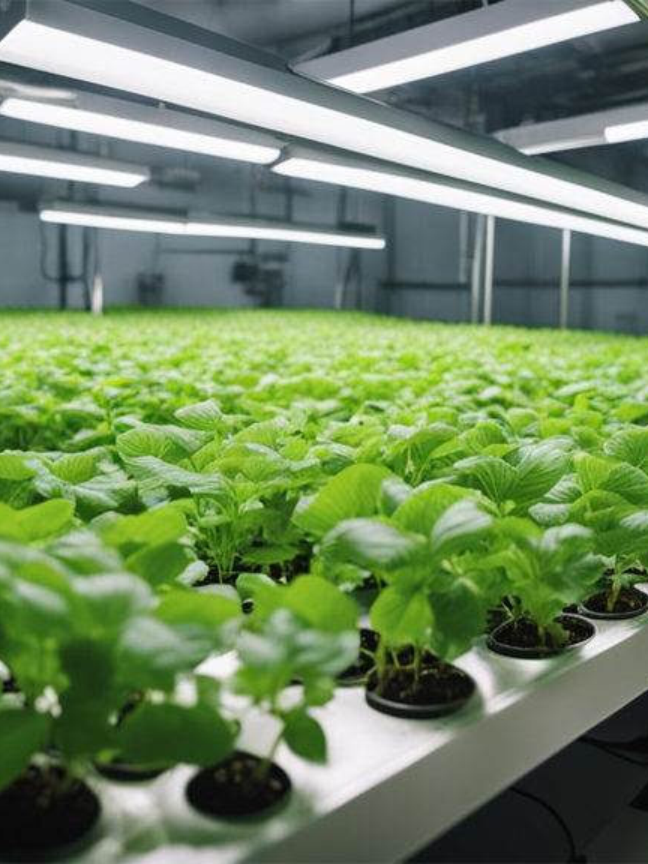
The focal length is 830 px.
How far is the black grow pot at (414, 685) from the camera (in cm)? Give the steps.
Edge pixels: (365, 689), (476, 689)
Real size ≈ 10.2 cm
Size in pixels = 476 − 365 = 111 px
Depth = focal length × real size ÷ size in pixels = 830 × 10.2 ÷ 111 = 76.3 cm
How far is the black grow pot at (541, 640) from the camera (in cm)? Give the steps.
Edge pixels: (486, 642), (596, 632)
Real size ≈ 11.8 cm
Size in pixels = √((596 − 486)² + (642 − 632)²) = 110 px
Depth = focal length × real size ÷ size in pixels = 830 × 11.8 ÷ 110 = 89.0 cm
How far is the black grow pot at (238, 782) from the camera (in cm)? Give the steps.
Edge pixels: (185, 786), (292, 786)
Real size ≈ 7.9 cm
Size in pixels = 292 − 185 = 107 px
Depth = focal length × real size ÷ size in pixels = 830 × 7.9 ÷ 107 = 61.3 cm
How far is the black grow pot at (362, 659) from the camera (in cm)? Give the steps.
Edge pixels: (373, 630), (348, 687)
Real size ≈ 6.3 cm
Size in pixels = √((373 − 348)² + (687 − 630)²) = 62 px
Depth = focal length × real size ÷ size in pixels = 830 × 6.3 ÷ 62 = 84.3 cm
